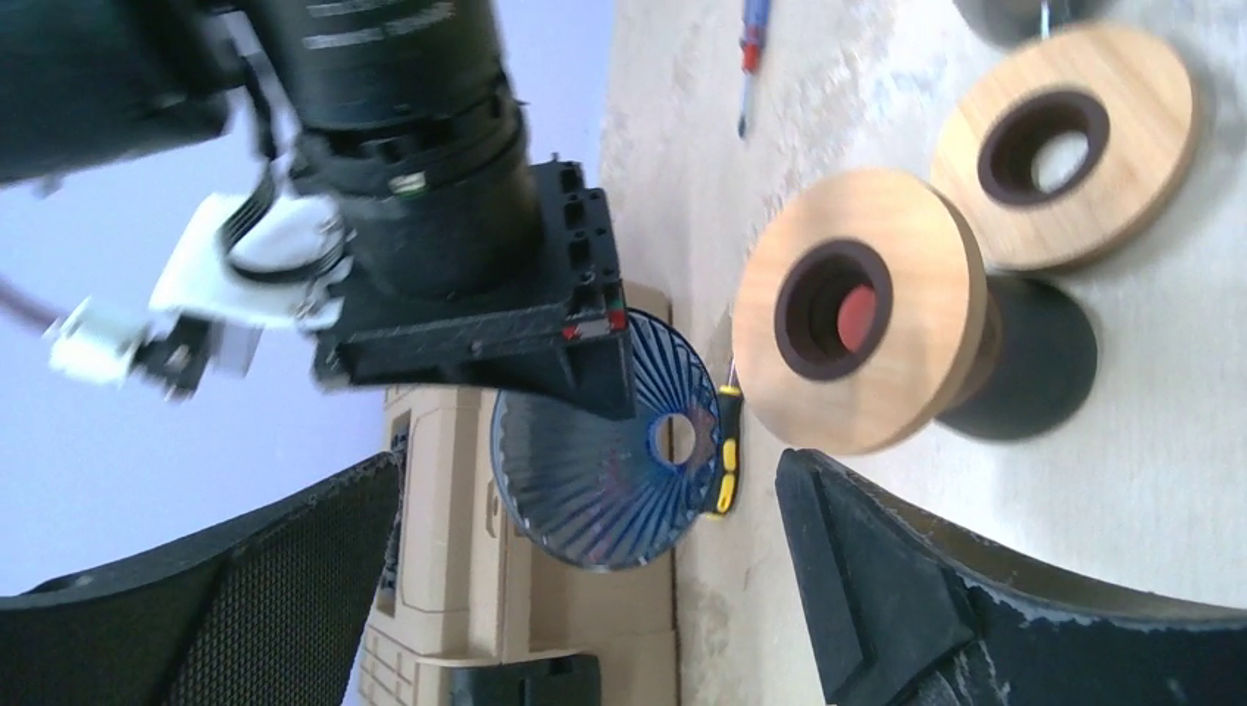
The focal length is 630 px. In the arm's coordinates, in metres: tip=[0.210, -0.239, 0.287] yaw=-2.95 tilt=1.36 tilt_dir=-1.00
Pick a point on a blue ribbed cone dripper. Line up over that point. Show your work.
Blue ribbed cone dripper: at (599, 499)
Where the gripper would land: (1131, 505)
Error right in the image ≈ -0.087 m
Error up in the image ≈ -0.001 m
Image right, in the arm's axes = (cos(yaw), sin(yaw)) = (cos(-2.95), sin(-2.95)) = (-0.982, -0.190)
Image up, in the arm's axes = (-sin(yaw), cos(yaw)) = (0.190, -0.982)
Move = error right · image right + error up · image up = -0.087 · (-0.982, -0.190) + (-0.001) · (0.190, -0.982) = (0.085, 0.018) m
Target = tip + move = (0.210, -0.239) + (0.085, 0.018) = (0.295, -0.221) m
Length of the move = √(0.085² + 0.018²) = 0.087 m
Already lined up (within 0.02 m)? 0.087 ≥ 0.02, so no
